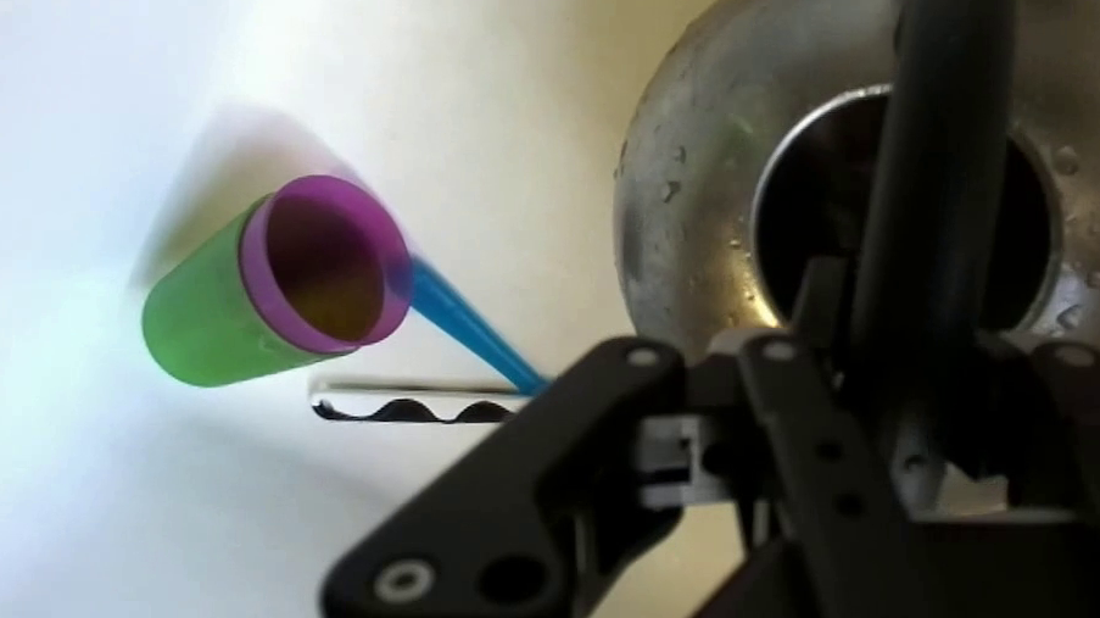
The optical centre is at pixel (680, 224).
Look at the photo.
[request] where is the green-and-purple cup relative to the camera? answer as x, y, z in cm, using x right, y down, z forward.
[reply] -17.2, 3.7, 35.6
